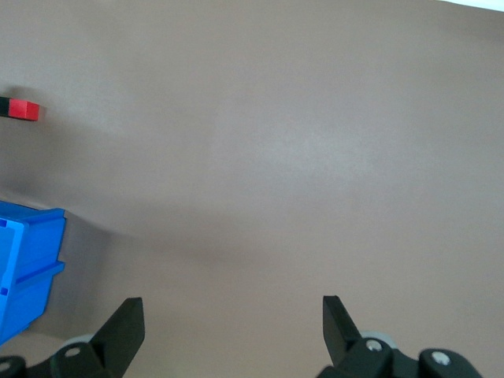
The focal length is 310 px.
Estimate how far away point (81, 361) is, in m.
0.10
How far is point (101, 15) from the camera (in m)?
0.65
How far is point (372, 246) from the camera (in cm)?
65.2
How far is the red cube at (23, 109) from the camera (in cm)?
63.6
